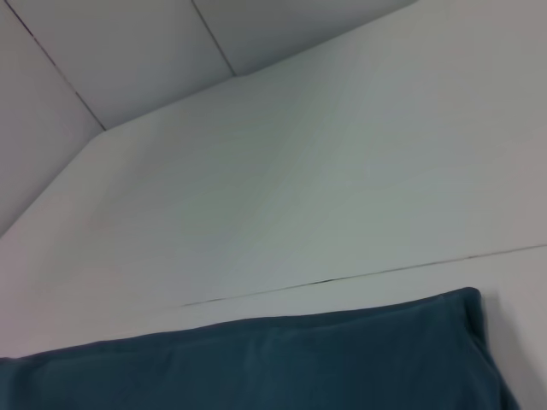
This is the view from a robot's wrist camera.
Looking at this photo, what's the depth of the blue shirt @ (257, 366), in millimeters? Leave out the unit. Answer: 372
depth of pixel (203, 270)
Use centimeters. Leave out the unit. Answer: 51.3
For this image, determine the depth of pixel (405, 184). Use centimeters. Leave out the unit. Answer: 46.0
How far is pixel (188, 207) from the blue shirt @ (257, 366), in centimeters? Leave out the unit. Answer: 31.1
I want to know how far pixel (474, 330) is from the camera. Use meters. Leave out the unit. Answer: 0.307
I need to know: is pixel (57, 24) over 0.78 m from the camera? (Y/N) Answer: Y
